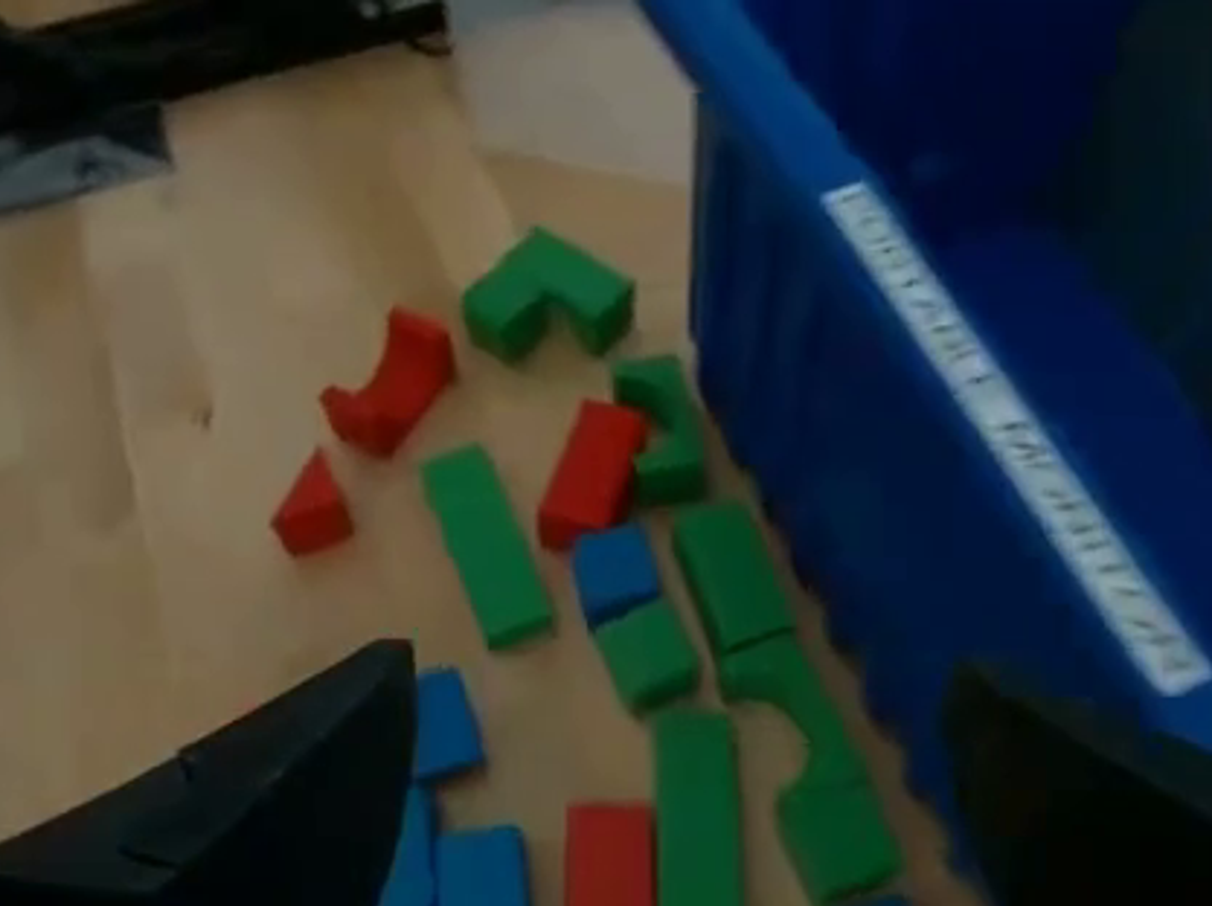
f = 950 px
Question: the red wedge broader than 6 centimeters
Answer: nope

